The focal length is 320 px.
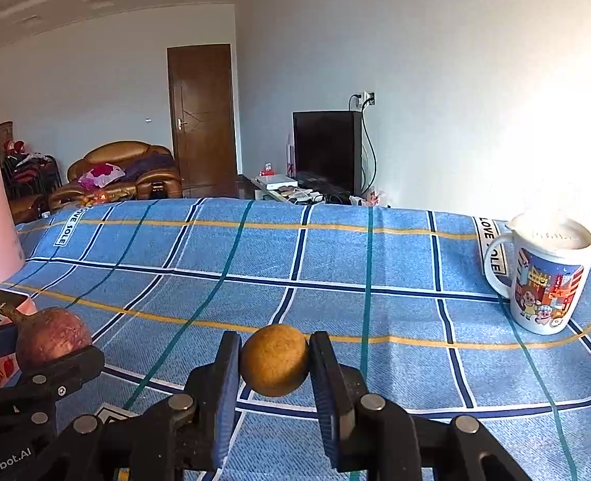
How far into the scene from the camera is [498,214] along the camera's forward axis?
3.287 ft

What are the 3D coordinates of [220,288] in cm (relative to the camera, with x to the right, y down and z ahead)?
(-7.9, 5.0, 32.6)

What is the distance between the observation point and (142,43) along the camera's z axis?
3305mm

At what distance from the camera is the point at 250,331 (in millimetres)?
260

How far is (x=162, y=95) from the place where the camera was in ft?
12.096

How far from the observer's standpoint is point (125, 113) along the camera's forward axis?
353.8cm

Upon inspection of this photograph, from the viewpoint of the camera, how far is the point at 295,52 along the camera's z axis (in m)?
2.263

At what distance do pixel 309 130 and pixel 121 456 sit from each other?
2.015 meters

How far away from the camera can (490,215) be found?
103.3 centimetres

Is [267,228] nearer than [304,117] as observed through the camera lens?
Yes

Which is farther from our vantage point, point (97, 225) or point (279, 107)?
point (279, 107)

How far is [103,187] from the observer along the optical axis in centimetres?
286.0

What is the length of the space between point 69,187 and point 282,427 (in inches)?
145.10

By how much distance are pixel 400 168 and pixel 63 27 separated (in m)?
4.577

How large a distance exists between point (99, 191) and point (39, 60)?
2.485m

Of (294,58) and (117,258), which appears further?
(294,58)

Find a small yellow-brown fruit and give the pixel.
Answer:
(275, 359)

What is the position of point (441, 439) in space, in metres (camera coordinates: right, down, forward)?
(0.038, 0.049, 0.063)

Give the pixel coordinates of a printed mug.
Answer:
[546, 275]
